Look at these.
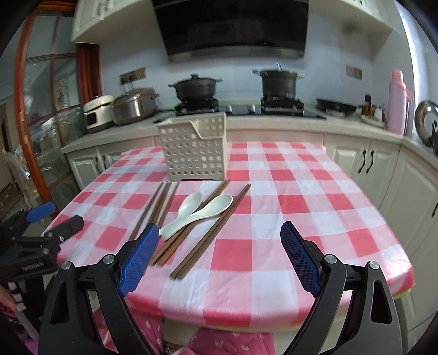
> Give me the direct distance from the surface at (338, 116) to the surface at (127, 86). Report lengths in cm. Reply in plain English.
Straight line: 154.4 cm.
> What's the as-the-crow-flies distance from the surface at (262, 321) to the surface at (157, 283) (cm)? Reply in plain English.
14.6 cm or so.
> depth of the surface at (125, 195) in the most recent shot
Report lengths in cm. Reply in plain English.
Depth: 38.5 cm.
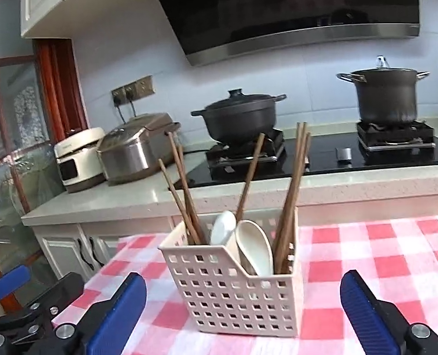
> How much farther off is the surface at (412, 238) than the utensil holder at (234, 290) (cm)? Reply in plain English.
11.8 cm, approximately.
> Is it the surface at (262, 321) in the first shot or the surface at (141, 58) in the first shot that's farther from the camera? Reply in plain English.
Probably the surface at (141, 58) in the first shot.
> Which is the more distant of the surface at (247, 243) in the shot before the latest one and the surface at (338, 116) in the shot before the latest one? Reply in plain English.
The surface at (338, 116) in the shot before the latest one is further.
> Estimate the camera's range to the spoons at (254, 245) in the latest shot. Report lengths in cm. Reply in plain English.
It's about 30.6 cm away.
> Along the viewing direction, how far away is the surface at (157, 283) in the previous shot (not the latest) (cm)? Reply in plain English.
It's about 18.7 cm away.
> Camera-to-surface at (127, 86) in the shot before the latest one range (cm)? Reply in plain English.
Its depth is about 109.2 cm.
